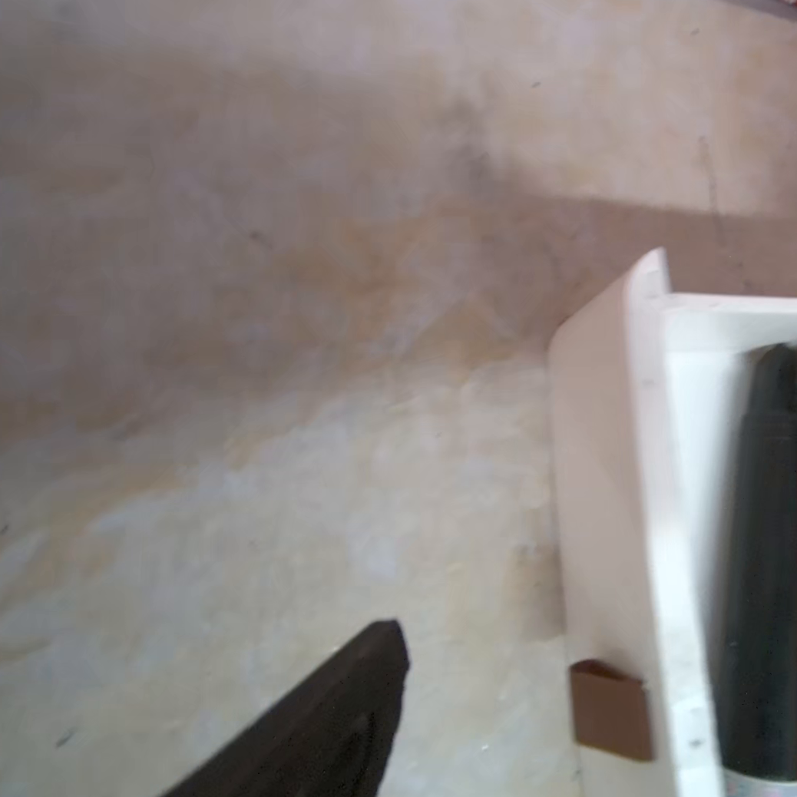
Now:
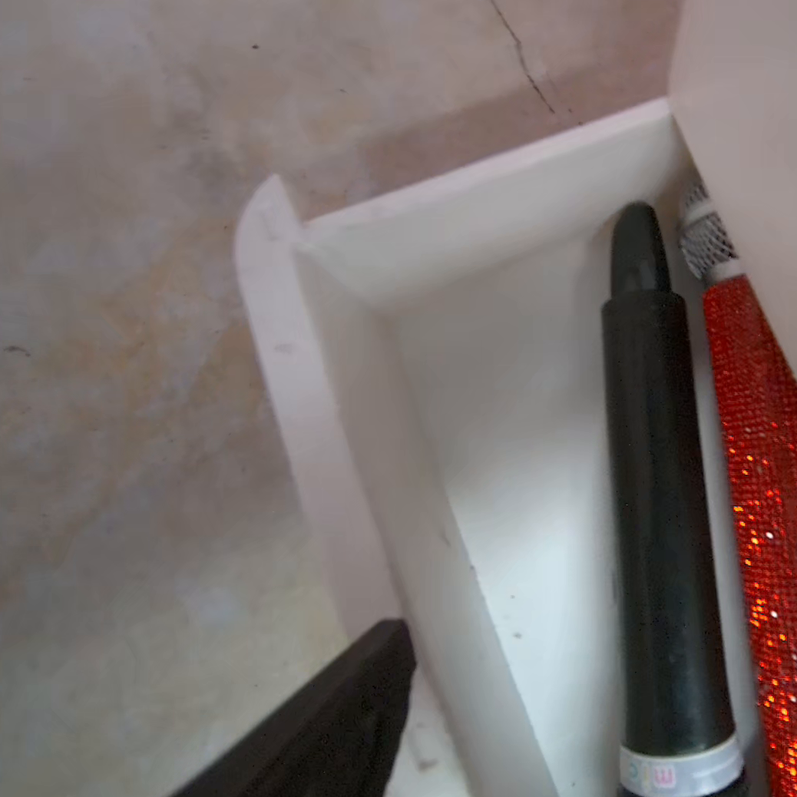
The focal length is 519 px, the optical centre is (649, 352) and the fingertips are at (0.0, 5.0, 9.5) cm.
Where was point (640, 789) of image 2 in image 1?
out of view
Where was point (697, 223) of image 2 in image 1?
out of view
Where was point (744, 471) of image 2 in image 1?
out of view
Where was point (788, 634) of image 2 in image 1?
out of view
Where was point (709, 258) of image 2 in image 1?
out of view
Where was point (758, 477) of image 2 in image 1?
out of view
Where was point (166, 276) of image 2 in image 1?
[416, 234]
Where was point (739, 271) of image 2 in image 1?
out of view
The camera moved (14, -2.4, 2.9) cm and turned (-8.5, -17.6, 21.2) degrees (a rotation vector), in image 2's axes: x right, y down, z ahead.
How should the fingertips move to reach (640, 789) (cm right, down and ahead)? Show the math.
In image 1: out of view, so can't triangulate
Estimated depth ≈ 14.8 cm
Right of the camera ≈ -0.3 cm
Down from the camera ≈ 11.7 cm
Offset = (right, down, depth) - fingertips = (-0.3, 11.7, 14.8) - (0.0, 5.0, 9.5) = (-0.3, 6.7, 5.3) cm
If I closed now, would that point be between the fingertips? no
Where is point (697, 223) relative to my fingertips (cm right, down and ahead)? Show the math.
In image 1: out of view, so can't triangulate
Estimated depth ≈ 18.1 cm
Right of the camera ≈ 1.7 cm
Down from the camera ≈ -4.2 cm
Offset = (right, down, depth) - fingertips = (1.7, -4.2, 18.1) - (0.0, 5.0, 9.5) = (1.7, -9.2, 8.6) cm
If I closed now, would that point be between the fingertips? no
